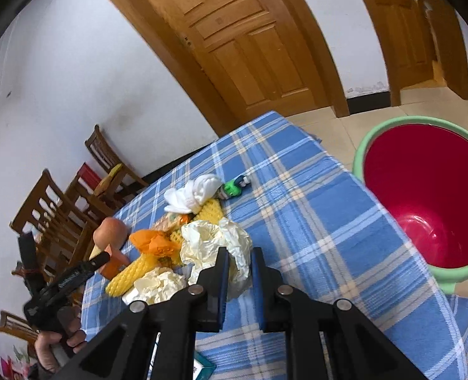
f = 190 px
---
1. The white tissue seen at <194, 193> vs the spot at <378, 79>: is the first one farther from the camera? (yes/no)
No.
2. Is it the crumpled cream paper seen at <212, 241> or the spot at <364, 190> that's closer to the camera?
The crumpled cream paper seen at <212, 241>.
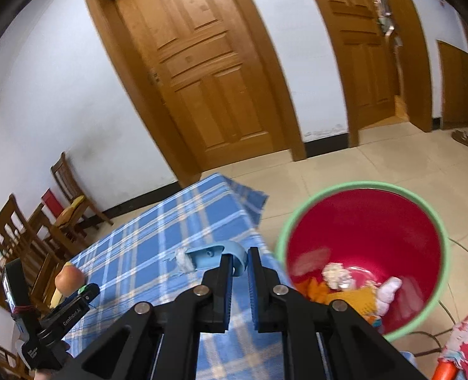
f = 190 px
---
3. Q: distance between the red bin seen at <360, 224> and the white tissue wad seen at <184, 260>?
Roughly 12.5 in.
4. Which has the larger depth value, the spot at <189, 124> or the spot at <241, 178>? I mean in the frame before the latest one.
The spot at <189, 124>.
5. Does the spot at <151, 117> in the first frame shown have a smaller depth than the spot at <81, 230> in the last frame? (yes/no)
Yes.
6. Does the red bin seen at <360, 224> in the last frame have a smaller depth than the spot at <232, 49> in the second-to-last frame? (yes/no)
Yes.
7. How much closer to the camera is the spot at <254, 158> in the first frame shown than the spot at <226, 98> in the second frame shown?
40.1 in.
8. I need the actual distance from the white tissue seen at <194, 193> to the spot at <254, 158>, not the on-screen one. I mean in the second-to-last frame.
Roughly 4.3 in.
